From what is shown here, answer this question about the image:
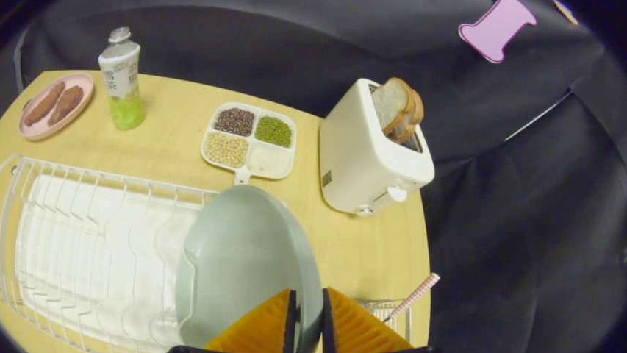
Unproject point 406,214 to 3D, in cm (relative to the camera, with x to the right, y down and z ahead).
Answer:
(22.6, 10.1, 53.6)

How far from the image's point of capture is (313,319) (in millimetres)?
102

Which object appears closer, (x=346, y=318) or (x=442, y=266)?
(x=346, y=318)

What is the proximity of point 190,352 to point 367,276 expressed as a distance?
39.8 centimetres

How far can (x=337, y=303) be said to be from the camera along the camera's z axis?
0.380 feet

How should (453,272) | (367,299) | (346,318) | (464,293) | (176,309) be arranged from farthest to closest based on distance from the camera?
(453,272)
(464,293)
(367,299)
(176,309)
(346,318)

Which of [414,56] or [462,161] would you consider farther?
[462,161]

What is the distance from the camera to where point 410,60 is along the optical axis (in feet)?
1.493

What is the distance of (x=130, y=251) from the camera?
0.765 ft

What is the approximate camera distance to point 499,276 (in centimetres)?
49.7

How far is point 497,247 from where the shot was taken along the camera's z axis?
553 millimetres

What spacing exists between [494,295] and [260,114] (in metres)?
0.885

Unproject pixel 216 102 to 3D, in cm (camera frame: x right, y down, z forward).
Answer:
(-21.5, -19.6, 47.7)

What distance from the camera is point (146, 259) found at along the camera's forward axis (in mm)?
242

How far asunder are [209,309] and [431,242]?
858 mm

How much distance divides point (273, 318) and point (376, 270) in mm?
366

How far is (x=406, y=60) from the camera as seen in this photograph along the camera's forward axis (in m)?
0.458

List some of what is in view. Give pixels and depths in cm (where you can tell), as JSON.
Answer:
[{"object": "white toaster", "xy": [367, 150], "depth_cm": 33.4}, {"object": "light wooden counter", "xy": [187, 129], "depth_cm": 40.3}, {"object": "small wire basket", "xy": [385, 308]}, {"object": "spoon", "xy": [414, 295]}, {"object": "pink saucer", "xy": [55, 106]}, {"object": "white wire dish rack", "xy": [83, 254]}]
